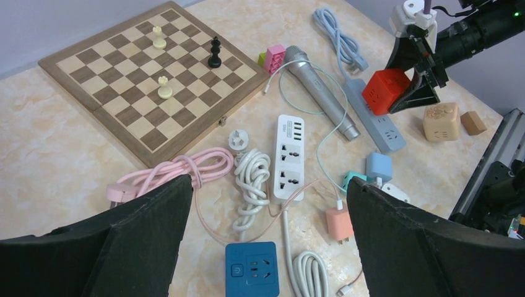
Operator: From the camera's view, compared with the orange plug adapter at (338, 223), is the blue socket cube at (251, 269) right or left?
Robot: Left.
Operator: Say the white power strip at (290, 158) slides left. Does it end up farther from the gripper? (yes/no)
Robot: No.
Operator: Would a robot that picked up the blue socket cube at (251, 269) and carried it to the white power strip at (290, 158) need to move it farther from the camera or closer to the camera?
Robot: Farther.
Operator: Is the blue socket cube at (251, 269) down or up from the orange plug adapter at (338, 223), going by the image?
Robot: Down.
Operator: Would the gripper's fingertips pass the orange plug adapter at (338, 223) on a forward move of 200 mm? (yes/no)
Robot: Yes.
